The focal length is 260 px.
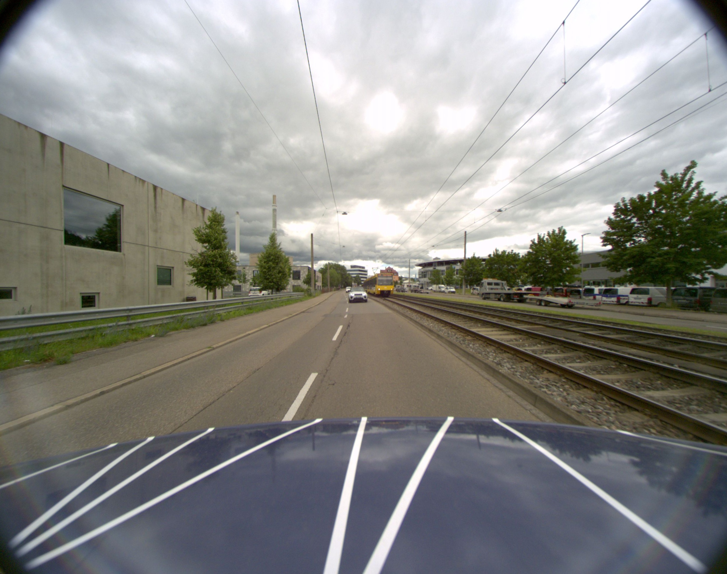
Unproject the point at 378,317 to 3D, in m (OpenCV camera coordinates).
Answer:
(0.77, 1.60, 14.83)

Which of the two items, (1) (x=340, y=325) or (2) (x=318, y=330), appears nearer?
(2) (x=318, y=330)

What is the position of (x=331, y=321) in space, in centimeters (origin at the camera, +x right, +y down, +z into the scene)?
(-181, 170, 1385)

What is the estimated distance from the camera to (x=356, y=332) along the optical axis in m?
9.58

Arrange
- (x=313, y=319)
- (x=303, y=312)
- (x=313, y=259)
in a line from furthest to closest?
1. (x=313, y=259)
2. (x=303, y=312)
3. (x=313, y=319)

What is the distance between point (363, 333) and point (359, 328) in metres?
1.03

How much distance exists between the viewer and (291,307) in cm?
2046

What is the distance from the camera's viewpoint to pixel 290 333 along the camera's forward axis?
33.6 feet

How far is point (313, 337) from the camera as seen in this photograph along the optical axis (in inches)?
346

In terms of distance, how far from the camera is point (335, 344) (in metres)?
7.78

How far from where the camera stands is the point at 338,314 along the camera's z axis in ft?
54.0

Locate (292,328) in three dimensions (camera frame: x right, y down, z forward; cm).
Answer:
(-317, 169, 1124)

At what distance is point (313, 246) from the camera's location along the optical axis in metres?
50.7

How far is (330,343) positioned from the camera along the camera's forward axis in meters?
7.94

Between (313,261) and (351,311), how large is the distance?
3504cm

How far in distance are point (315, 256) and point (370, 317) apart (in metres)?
38.6

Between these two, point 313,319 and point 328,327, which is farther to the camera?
point 313,319

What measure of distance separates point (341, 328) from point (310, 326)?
5.47ft

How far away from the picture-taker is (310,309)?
2038cm

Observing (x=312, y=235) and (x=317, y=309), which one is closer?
(x=317, y=309)

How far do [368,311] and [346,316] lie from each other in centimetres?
341

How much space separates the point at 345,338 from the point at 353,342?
92cm

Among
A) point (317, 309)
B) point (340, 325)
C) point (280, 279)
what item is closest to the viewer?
point (340, 325)
